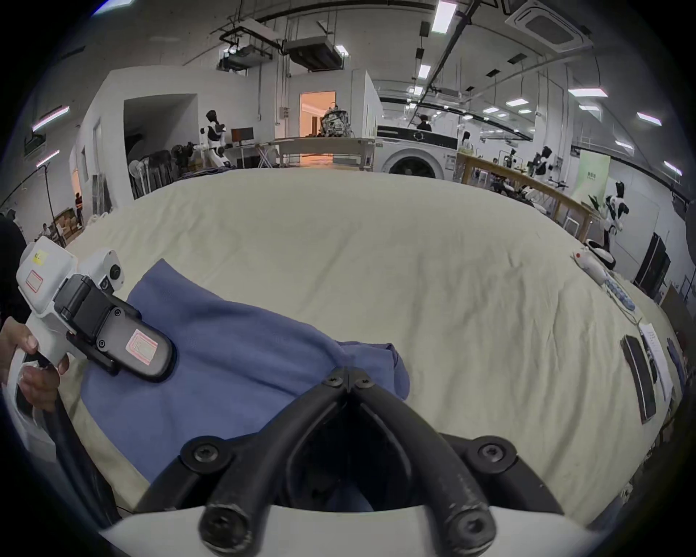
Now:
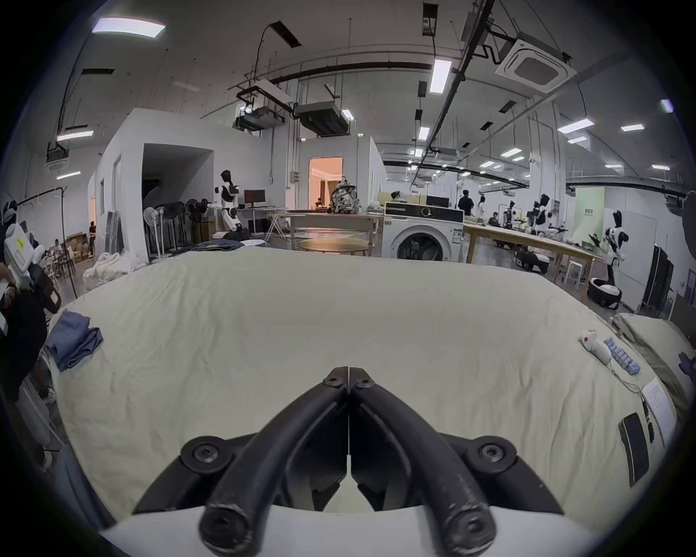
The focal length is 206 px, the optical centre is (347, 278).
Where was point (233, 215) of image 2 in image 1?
[220, 154]
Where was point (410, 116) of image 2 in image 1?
[410, 55]
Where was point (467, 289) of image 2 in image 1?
[455, 196]
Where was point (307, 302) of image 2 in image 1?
[290, 193]
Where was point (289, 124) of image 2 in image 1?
[277, 61]
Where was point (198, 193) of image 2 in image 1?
[183, 138]
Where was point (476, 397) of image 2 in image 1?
[461, 260]
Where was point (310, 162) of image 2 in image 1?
[301, 97]
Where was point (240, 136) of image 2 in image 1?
[224, 77]
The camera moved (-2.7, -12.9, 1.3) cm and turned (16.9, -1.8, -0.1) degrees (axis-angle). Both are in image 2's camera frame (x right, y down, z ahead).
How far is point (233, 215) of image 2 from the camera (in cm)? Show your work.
Same point in image 1: (220, 154)
Lens distortion: too large to triangulate
Estimated depth ~ 346.1 cm
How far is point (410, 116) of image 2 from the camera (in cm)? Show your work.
Same point in image 1: (410, 55)
Lens distortion: too large to triangulate
Estimated depth ~ 654.7 cm
